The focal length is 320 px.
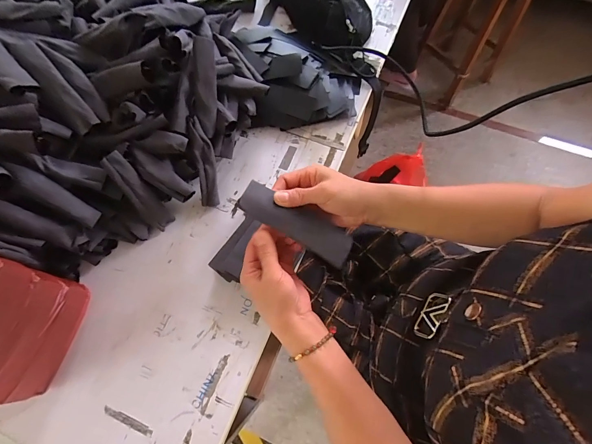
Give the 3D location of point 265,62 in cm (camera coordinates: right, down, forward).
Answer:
(-5.7, -30.4, 60.8)

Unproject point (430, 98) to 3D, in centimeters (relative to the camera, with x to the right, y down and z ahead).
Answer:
(70.5, -64.4, 166.8)

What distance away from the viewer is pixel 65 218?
46.7 centimetres

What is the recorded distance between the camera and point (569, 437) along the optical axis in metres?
0.176

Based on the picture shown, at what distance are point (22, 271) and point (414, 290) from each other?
52.0cm

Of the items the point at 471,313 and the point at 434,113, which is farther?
the point at 434,113

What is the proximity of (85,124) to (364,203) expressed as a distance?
422 millimetres

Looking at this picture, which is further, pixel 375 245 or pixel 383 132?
pixel 383 132

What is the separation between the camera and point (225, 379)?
0.472m

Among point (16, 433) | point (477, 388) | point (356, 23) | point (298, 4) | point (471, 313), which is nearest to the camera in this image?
point (477, 388)

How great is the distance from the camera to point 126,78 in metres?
0.464

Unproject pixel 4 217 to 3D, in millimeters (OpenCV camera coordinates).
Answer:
(-402, -6, 441)

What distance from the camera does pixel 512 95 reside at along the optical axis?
1610 mm

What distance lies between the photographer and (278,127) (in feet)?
1.982

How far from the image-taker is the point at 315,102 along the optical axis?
0.595 metres

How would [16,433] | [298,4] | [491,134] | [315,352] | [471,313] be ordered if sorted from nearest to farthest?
1. [471,313]
2. [315,352]
3. [16,433]
4. [298,4]
5. [491,134]

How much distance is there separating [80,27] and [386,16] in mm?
604

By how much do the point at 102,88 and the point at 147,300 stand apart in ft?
1.097

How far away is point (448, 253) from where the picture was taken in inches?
21.87

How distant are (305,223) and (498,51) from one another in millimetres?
1554

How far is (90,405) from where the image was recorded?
0.466 m

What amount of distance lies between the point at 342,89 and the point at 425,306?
1.427 ft

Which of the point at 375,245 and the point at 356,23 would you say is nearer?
the point at 375,245
